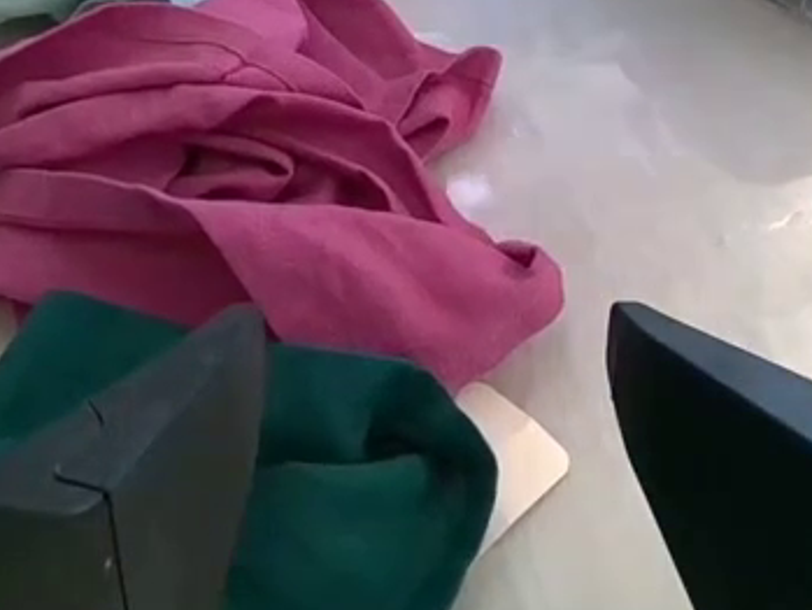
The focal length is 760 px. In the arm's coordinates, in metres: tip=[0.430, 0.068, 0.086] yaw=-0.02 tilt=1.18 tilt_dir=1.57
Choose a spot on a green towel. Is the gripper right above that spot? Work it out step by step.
Green towel: pixel (310, 480)
Where the gripper would land: (436, 543)
Offset right in the image ≈ -0.026 m
Offset up in the image ≈ 0.009 m
Image right, in the arm's axes = (cos(yaw), sin(yaw)) = (cos(-0.02), sin(-0.02)) = (1.000, -0.020)
Image up, in the arm's axes = (-sin(yaw), cos(yaw)) = (0.020, 1.000)
Move = offset right × image right + offset up × image up = -0.026 × (1.000, -0.020) + 0.009 × (0.020, 1.000) = (-0.026, 0.010) m
Target = tip + move = (0.430, 0.068) + (-0.026, 0.010) = (0.404, 0.078) m
Distance to move = √((-0.026)² + 0.010²) = 0.028 m
Lined up (within 0.02 m)? 0.028 ≥ 0.02, so no
